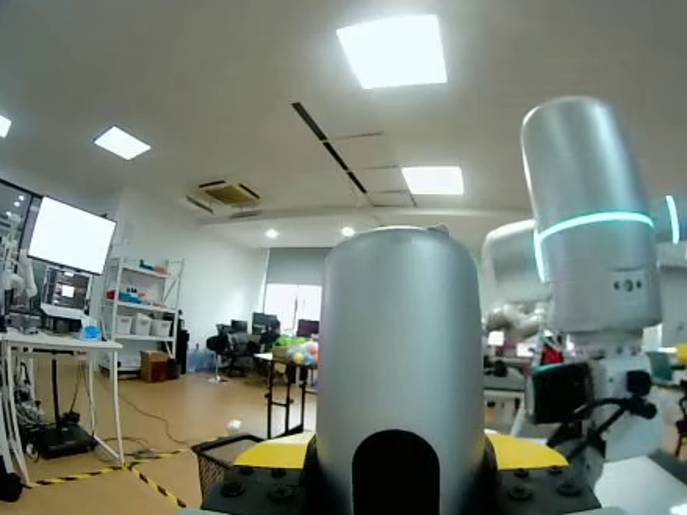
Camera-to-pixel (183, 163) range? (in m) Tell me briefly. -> Depth: 3.47m.
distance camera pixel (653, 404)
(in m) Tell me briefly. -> Roughly 0.12m from the viewpoint.
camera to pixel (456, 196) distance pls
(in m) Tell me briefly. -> 3.71m from the camera.
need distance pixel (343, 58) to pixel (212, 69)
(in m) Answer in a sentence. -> It comes to 0.98m.
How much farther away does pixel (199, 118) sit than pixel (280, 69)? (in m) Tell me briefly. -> Just about 0.57m.
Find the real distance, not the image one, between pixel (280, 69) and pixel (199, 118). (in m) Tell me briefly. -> 1.03m or so.
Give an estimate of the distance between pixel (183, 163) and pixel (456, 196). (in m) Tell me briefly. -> Around 3.23m, point to point.
